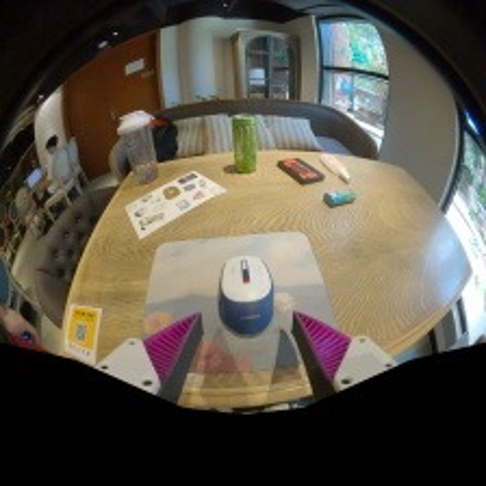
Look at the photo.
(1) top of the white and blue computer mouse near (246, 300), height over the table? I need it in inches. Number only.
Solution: 1.8
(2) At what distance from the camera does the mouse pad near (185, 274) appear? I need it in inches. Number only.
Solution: 10.8
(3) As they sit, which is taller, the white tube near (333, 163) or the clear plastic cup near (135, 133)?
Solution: clear plastic cup
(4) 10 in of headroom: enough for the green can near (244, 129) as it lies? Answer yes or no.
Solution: Yes.
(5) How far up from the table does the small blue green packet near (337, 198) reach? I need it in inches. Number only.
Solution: 0.9
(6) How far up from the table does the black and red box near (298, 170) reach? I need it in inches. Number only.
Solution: 0.7
